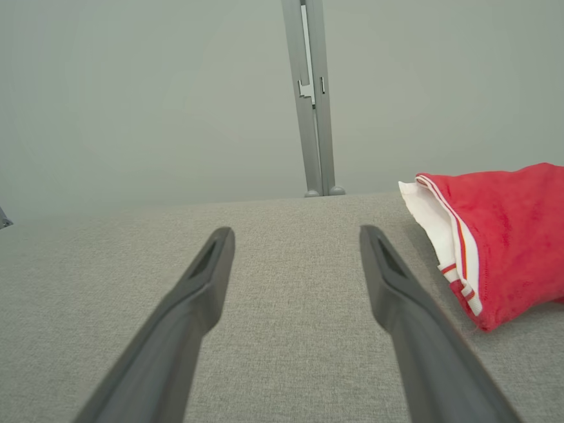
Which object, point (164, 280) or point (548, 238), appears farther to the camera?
point (164, 280)

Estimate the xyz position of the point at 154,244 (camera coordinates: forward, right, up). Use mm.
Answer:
(406, -163, -41)

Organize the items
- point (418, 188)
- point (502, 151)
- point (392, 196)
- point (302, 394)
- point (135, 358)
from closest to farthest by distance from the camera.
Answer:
point (135, 358), point (302, 394), point (418, 188), point (392, 196), point (502, 151)

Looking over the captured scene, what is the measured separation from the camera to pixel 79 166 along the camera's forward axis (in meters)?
0.833

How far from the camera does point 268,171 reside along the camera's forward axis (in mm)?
775

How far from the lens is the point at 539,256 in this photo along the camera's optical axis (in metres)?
0.220

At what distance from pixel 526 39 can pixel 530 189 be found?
50.3 centimetres

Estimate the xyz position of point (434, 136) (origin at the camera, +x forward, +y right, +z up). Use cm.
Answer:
(68.3, 32.9, 16.3)

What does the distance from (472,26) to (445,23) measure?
50mm

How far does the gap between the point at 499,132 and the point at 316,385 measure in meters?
0.685

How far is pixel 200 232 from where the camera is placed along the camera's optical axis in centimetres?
41.6

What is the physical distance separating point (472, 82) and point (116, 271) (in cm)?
70.7

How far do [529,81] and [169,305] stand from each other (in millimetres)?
792

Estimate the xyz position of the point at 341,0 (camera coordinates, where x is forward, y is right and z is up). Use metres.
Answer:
(0.599, 0.115, 0.404)

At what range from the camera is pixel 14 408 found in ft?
0.771

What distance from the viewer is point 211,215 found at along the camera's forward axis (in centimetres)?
45.9

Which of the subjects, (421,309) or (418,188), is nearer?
(421,309)

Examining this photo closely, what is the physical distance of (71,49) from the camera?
2.251ft

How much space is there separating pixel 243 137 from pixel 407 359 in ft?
2.346

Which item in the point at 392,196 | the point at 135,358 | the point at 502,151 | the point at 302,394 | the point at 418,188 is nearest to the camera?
the point at 135,358

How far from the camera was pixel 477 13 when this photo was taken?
57.4 centimetres

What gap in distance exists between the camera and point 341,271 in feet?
0.981

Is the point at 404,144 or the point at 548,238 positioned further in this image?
the point at 404,144
